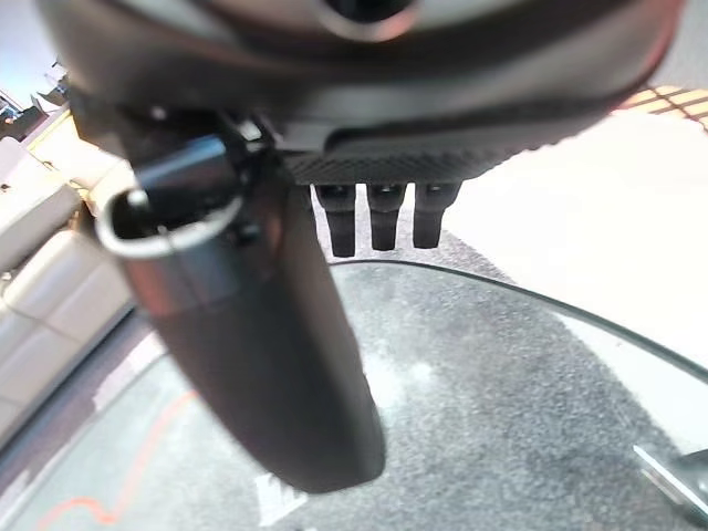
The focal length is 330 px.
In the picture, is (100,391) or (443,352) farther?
(100,391)

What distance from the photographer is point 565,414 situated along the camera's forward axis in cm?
37.0

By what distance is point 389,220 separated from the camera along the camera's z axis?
0.15 meters

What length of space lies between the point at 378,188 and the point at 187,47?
7.6cm

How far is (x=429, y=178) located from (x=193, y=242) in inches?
1.94

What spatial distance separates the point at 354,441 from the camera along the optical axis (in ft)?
0.21

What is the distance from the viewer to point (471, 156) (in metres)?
0.06

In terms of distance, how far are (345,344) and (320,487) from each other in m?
0.03

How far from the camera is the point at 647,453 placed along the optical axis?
0.32 m

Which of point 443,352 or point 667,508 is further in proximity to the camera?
point 443,352

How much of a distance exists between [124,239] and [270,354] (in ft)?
0.08

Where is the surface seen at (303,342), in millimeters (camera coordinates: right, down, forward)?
(-8, 10, 50)

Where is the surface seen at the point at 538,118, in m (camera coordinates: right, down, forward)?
(0.030, -0.026, 0.055)

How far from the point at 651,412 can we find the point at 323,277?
1.433ft

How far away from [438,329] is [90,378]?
1088mm

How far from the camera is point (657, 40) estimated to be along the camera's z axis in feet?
0.15

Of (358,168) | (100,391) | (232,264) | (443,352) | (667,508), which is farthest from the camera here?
(100,391)

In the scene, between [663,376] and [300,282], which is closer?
[300,282]

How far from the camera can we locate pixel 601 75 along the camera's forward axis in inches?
1.97

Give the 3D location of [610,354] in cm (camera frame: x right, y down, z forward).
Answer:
(29.3, 8.9, 37.8)

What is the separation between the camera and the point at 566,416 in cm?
37.0

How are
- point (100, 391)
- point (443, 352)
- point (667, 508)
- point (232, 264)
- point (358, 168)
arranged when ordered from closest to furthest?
point (232, 264)
point (358, 168)
point (667, 508)
point (443, 352)
point (100, 391)

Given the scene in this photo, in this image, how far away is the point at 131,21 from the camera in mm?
35
